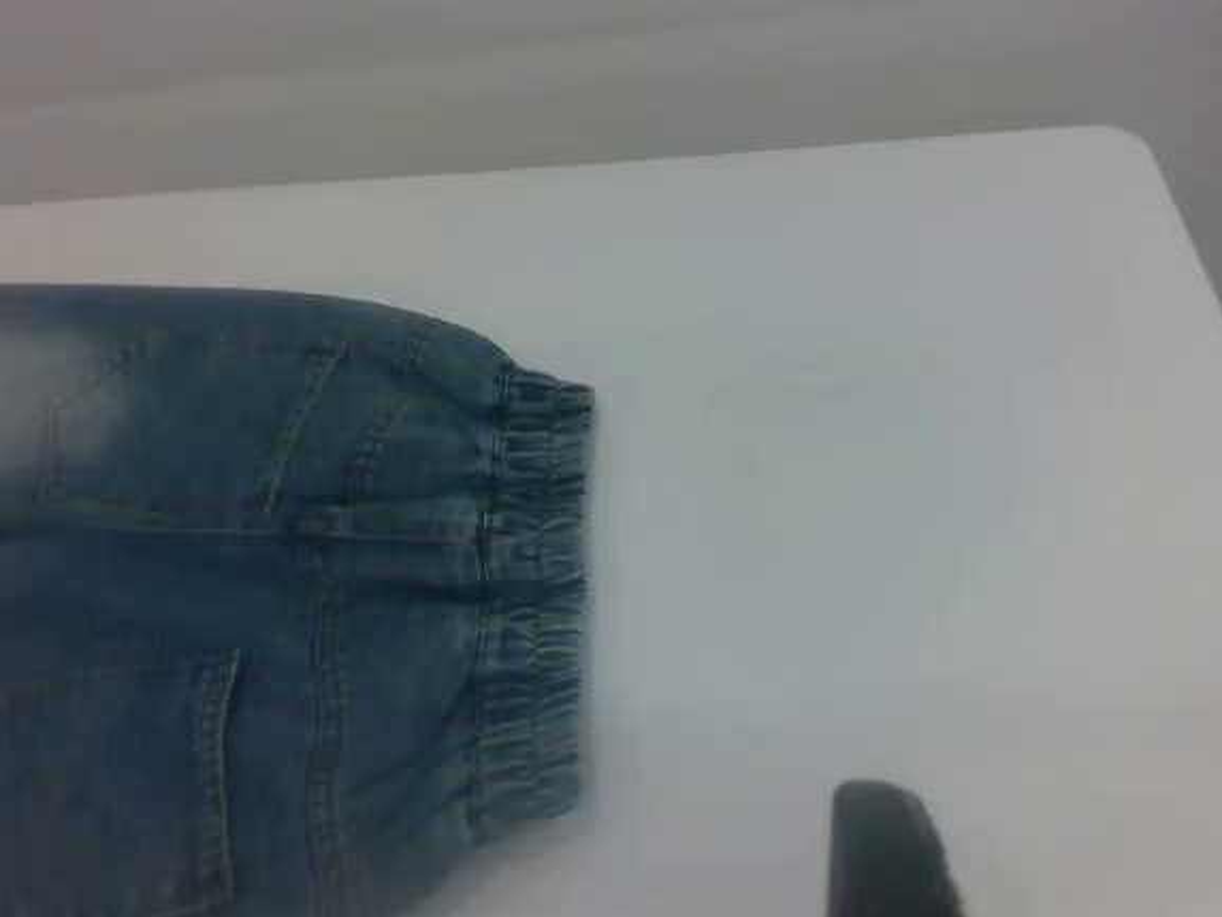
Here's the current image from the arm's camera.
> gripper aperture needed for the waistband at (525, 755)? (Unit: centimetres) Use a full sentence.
The waistband at (525, 755) is roughly 4.1 centimetres across.
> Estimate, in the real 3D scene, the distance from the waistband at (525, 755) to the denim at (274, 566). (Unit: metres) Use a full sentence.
From the waistband at (525, 755) to the denim at (274, 566) it is 0.147 metres.
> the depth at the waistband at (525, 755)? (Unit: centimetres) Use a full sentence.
The range from the camera to the waistband at (525, 755) is 46.7 centimetres.
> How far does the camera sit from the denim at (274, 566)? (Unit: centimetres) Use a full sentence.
The distance between the lens and the denim at (274, 566) is 53.9 centimetres.
